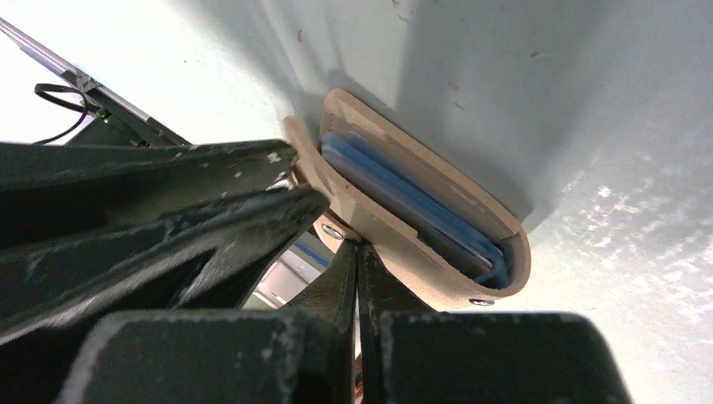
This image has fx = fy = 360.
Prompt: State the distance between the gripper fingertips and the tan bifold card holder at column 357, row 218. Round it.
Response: 4 cm

